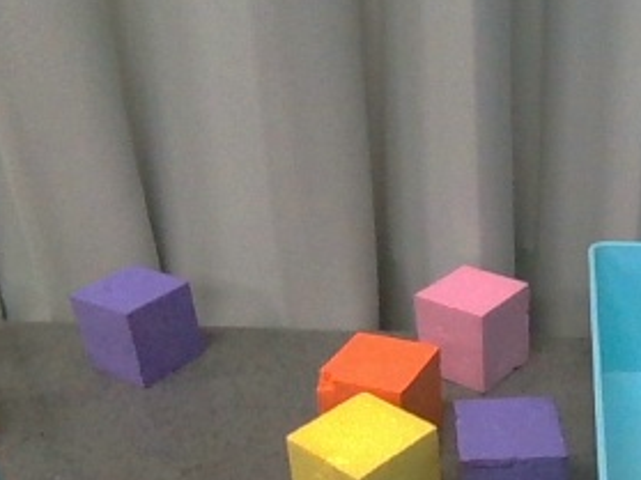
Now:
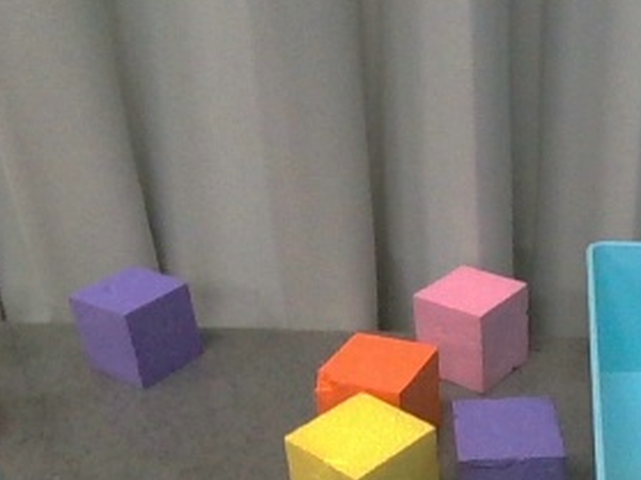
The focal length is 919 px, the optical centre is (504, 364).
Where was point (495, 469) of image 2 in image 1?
[496, 469]
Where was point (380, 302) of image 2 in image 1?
[381, 301]
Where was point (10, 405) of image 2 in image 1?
[11, 403]
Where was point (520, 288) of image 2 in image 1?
[521, 288]
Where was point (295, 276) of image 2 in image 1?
[296, 276]
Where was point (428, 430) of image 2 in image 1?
[430, 430]
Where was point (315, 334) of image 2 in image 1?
[317, 333]
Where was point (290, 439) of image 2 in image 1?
[292, 439]
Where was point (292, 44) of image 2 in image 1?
[295, 44]
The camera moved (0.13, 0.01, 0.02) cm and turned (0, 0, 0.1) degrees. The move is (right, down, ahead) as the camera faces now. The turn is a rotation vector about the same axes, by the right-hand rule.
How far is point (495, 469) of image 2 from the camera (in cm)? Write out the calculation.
In image 1: (496, 469)
Lens distortion: small
Without the rotation = (496, 469) rotated by (0, 0, -0.1) degrees = (496, 469)
Shift in x = 496 − 495 = 1 px, too small to triangulate
Estimated depth ≈ 48.3 cm
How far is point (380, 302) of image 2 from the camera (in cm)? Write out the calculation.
In image 1: (381, 301)
Lens distortion: small
Without the rotation = (381, 301) rotated by (0, 0, -0.1) degrees = (381, 301)
Shift in x = 381 − 380 = 1 px, too small to triangulate
Estimated depth ≈ 75.5 cm
